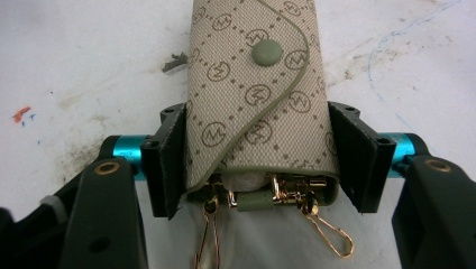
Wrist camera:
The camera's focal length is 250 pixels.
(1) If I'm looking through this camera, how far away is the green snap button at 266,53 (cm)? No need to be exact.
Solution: about 8 cm
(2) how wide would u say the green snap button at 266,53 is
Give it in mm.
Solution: about 10 mm
